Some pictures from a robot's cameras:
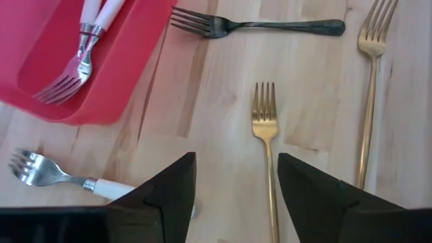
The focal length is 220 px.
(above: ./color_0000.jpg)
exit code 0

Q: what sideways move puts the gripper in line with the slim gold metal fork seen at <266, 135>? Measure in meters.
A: right by 0.034 m
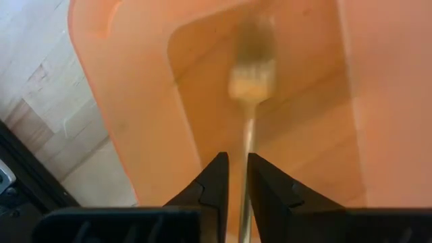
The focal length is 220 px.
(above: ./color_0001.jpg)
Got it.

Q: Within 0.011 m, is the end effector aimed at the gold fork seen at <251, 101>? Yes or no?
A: no
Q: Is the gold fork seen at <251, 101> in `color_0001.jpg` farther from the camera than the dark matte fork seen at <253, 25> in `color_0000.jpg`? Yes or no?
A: no
